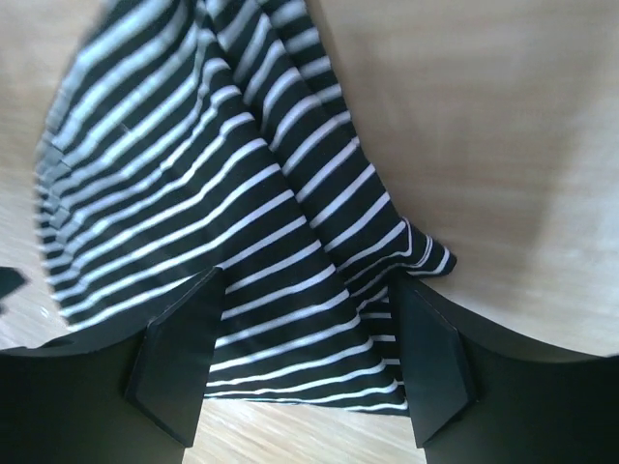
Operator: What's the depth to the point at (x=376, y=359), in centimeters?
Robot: 14.0 cm
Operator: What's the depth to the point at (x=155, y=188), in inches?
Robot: 7.2 in
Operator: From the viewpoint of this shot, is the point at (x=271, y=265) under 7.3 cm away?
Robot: no
